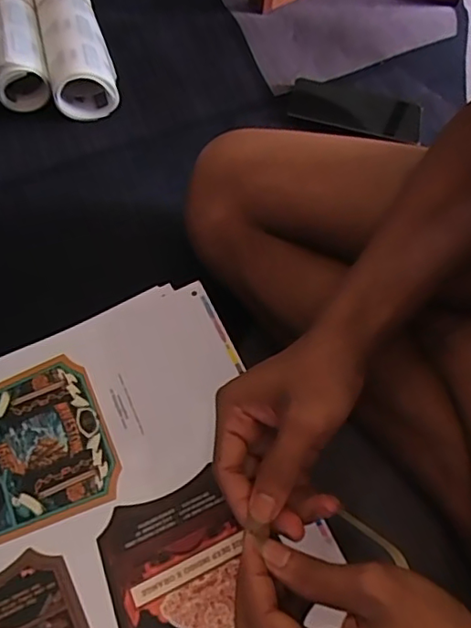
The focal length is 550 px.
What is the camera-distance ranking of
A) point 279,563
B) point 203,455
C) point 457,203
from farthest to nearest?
point 203,455, point 457,203, point 279,563

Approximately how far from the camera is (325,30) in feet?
2.492

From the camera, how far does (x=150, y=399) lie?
43.7cm

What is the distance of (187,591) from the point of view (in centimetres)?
37.6

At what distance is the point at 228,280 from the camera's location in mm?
486

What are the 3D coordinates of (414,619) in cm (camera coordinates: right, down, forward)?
(8.1, 13.8, 26.2)

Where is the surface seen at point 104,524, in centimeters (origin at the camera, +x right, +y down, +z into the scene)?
(-9.1, 14.5, 39.1)

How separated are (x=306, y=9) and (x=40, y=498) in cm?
74.4

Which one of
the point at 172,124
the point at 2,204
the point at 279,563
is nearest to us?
the point at 279,563

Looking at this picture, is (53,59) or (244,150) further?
(53,59)

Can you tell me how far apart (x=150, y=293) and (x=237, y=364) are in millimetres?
99

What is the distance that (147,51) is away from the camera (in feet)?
2.328

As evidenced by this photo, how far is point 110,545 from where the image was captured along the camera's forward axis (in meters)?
0.385

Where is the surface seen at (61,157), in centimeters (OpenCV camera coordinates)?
(-20.0, -18.1, 62.2)

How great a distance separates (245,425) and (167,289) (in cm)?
18.0

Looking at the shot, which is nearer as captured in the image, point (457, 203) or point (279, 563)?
point (279, 563)

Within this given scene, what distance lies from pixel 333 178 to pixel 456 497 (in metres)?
0.256

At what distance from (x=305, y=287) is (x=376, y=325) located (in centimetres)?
9.5

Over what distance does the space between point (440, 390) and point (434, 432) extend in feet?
0.103

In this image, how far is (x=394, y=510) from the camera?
43.8cm

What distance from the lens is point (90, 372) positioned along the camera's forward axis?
44.4 centimetres

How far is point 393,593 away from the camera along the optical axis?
0.876ft

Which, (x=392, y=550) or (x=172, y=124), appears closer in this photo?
(x=392, y=550)
